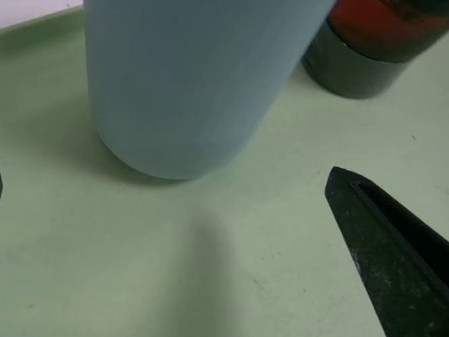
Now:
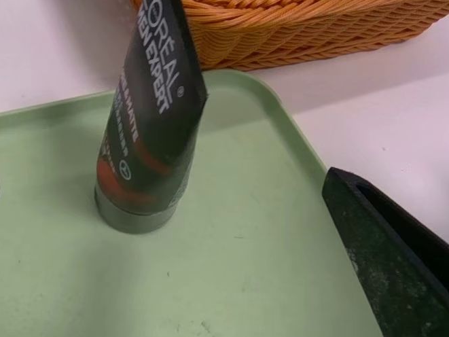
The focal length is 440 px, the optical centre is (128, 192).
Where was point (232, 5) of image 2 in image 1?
out of view
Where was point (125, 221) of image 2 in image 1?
[357, 78]
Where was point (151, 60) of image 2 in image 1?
out of view
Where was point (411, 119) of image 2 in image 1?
out of view
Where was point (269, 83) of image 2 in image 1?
out of view
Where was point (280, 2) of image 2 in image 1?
out of view
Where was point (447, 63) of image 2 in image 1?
out of view
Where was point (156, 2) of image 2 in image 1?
out of view
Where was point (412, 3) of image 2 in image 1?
out of view
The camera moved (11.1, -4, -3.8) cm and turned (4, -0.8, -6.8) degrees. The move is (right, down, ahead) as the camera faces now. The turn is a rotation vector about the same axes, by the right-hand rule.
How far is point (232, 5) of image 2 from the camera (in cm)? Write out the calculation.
Match in image 1: out of view, so can't triangulate
Depth: about 22.5 cm
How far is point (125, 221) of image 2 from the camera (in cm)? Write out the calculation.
Match in image 1: (357, 78)
Lens distortion: small
Corrected for the turn = (357, 78) rotated by (-4, 0.8, 6.8) degrees = (372, 137)
Parallax in x = 372 - 125 = 247 px
Pixels from centre = 372 - 128 = 244 px
Depth = (focal length * move right - pixels from centre * move ahead) / parallax = (440 * 11.1 - 244 * (-3.8)) / 247 = (4884 - (-927.2)) / 247 = 5811.2 / 247 = 23.5 cm
